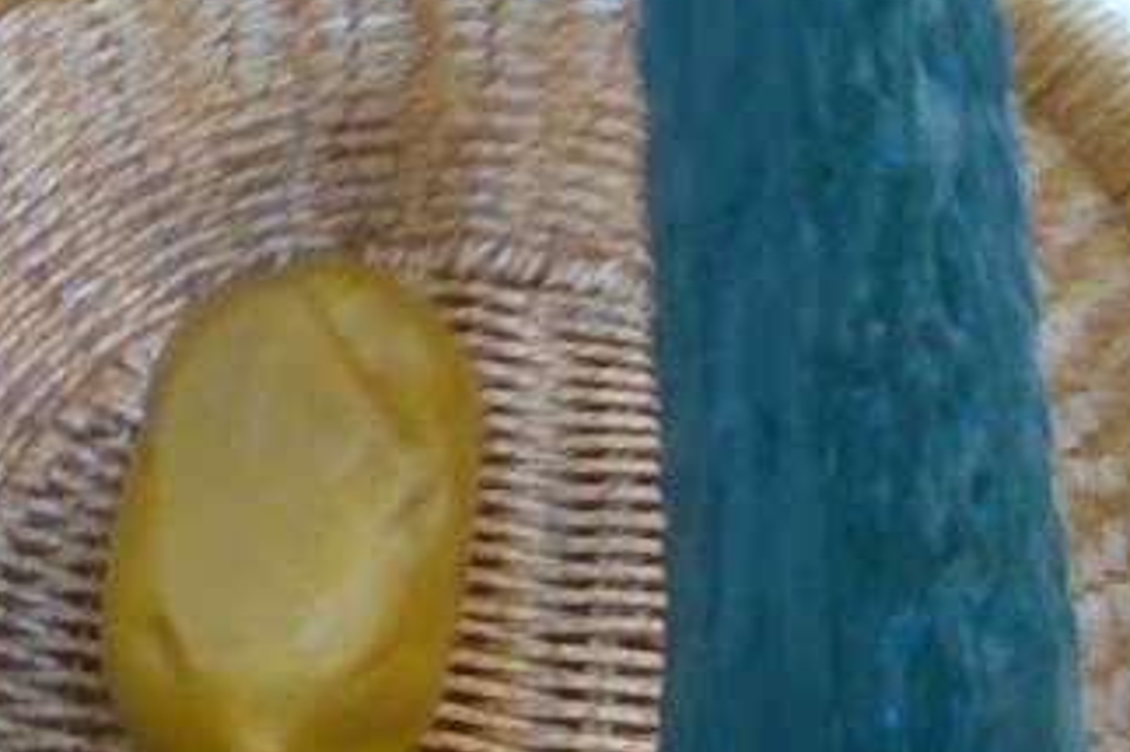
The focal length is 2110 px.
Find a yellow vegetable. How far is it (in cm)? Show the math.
Position in the image: (302, 466)
Edges: (119, 512), (462, 561)
Apparent size = sqrt((462 - 119)^2 + (561 - 512)^2) = 346 px
Real size: about 5.1 cm
Distance from the camera = focal length * real size / apparent size = 2110 * 5.1 / 346 = 31.1 cm
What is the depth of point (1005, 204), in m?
0.156
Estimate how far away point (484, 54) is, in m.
0.374
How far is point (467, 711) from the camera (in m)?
0.353
